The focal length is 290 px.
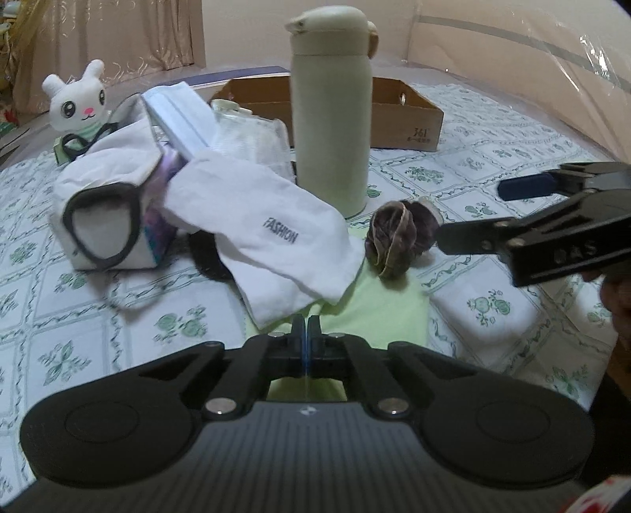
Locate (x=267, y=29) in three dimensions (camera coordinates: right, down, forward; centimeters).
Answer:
(-19.2, -105.3, 110.8)

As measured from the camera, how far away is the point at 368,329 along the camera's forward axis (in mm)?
175

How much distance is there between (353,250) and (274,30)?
141.2cm

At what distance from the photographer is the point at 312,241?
0.200 metres

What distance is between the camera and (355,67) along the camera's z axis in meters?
0.184

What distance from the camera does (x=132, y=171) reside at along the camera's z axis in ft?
0.579

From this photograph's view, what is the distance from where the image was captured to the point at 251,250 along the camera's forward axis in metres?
0.188

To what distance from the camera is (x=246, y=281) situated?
17.6 cm

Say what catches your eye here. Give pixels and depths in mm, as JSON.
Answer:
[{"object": "sock", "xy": [272, 245], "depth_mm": 193}, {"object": "bottle", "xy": [331, 115], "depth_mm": 205}]

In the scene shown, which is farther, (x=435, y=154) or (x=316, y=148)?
(x=435, y=154)

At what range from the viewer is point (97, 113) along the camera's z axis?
376 mm

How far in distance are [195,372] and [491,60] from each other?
1634 millimetres

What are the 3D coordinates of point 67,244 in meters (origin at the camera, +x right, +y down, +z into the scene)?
(-0.203, -0.005, 0.188)

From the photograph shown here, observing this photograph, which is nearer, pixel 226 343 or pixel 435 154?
pixel 226 343

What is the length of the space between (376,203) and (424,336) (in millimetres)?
153

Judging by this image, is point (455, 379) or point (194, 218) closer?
point (455, 379)

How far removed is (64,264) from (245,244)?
197 mm

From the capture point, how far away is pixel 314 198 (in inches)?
8.60
